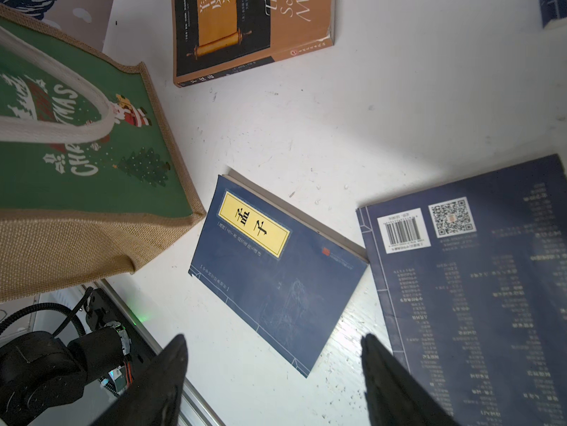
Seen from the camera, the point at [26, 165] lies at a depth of 179mm.
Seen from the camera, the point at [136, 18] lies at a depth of 360mm.
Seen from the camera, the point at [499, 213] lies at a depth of 175mm.
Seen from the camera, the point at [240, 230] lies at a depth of 274mm.
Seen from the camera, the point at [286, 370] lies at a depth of 266mm.
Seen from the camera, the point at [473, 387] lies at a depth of 186mm.
